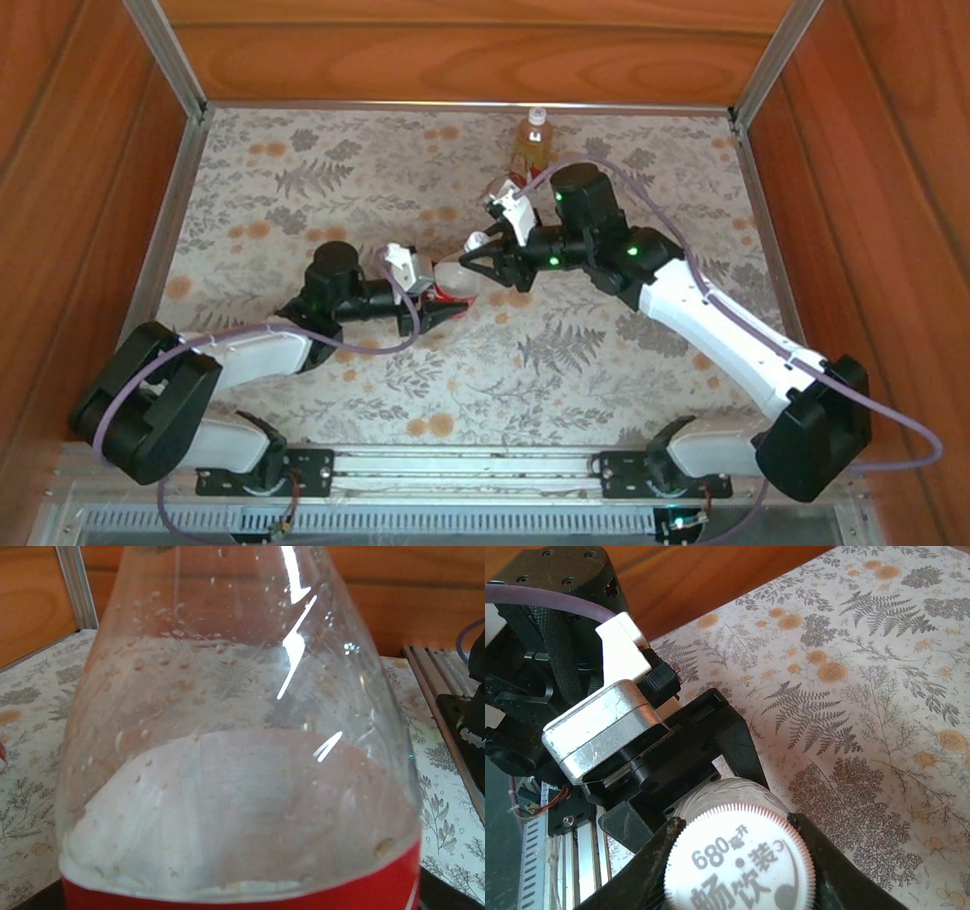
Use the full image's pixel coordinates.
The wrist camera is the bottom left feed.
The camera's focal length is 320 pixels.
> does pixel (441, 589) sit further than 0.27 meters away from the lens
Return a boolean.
true
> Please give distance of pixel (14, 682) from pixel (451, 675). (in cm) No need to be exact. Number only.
74
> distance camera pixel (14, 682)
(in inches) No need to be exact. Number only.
20
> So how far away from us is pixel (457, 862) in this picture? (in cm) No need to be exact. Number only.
27
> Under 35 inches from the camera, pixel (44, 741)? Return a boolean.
true
